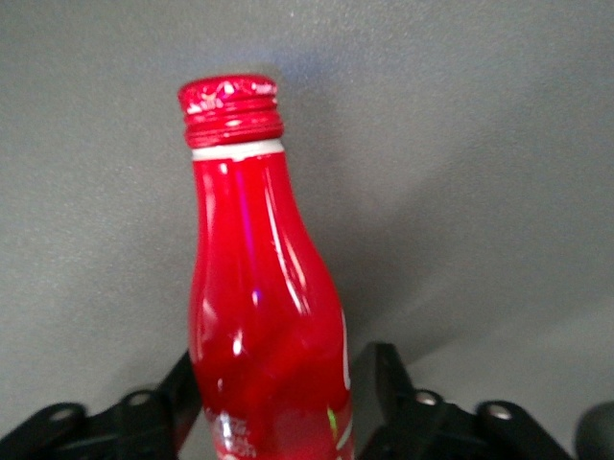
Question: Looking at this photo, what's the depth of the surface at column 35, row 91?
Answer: 13.5 cm.

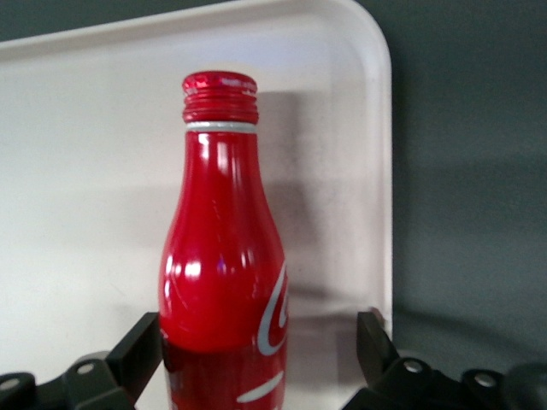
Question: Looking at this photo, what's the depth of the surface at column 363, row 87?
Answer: 15.4 cm.

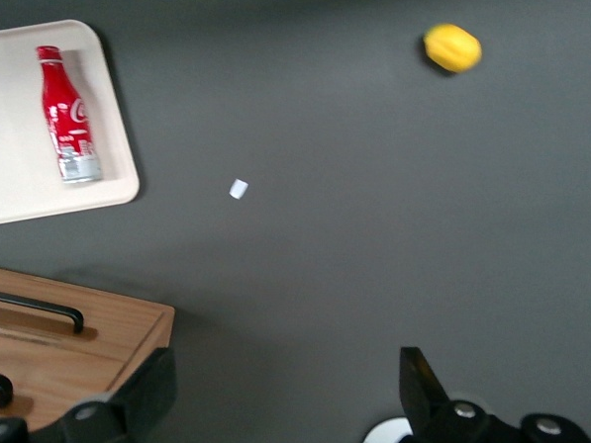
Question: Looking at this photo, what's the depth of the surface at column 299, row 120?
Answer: 60.1 cm.

